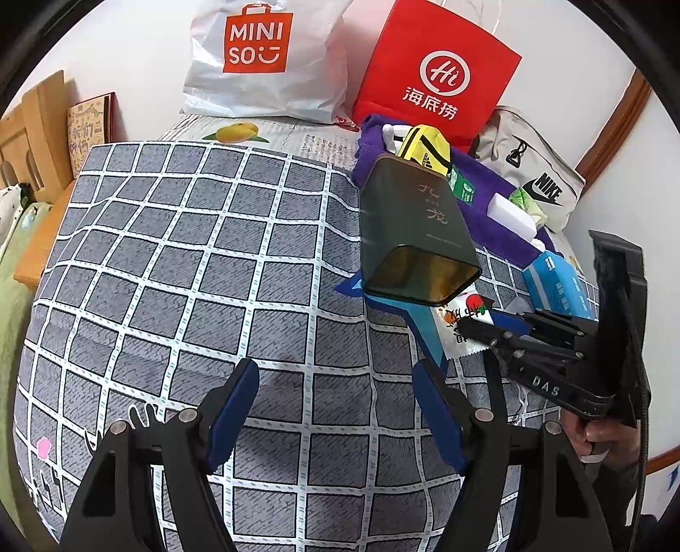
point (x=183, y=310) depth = 15.3 cm
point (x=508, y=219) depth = 30.7 cm
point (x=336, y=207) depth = 22.9 cm
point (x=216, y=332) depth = 15.3 cm
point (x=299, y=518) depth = 10.8 cm
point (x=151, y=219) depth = 17.9 cm
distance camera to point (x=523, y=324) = 18.3 cm
